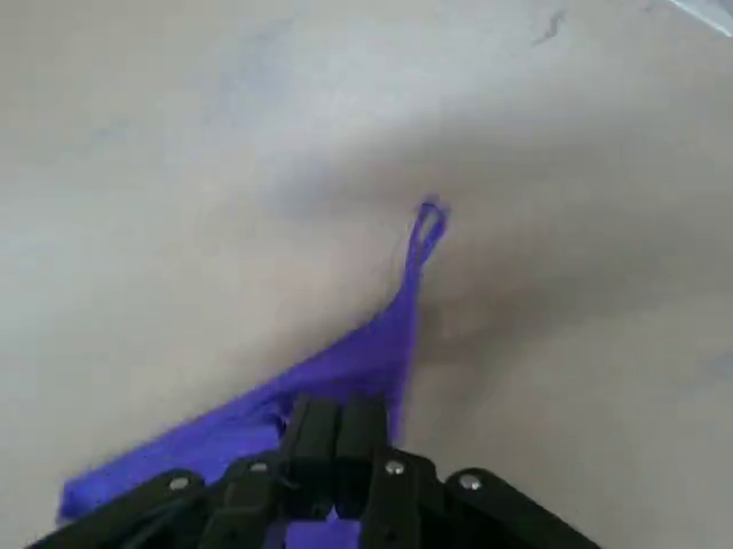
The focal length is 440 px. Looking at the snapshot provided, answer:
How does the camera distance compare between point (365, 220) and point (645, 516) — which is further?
point (645, 516)

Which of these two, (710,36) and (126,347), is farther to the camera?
(126,347)

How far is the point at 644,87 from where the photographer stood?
0.576 feet

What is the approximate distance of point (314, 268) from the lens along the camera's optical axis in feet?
0.709

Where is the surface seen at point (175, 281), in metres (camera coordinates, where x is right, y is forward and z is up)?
(-0.100, 0.227, -0.001)

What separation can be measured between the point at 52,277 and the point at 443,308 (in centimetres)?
20.8

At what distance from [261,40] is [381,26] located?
51 millimetres

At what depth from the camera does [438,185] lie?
0.646 ft

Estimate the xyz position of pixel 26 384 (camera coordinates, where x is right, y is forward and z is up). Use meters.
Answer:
(-0.204, 0.261, -0.063)

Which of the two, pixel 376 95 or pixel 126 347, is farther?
pixel 126 347

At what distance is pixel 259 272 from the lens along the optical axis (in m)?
0.220

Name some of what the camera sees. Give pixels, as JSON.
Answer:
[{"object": "cloth", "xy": [343, 366]}]

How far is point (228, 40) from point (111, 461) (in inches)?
9.90

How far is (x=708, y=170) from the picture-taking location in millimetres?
182

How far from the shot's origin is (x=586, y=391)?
0.719ft

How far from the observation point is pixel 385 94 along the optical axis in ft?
0.616

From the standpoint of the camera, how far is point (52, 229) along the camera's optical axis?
0.226 metres

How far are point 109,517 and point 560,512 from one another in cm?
23.8
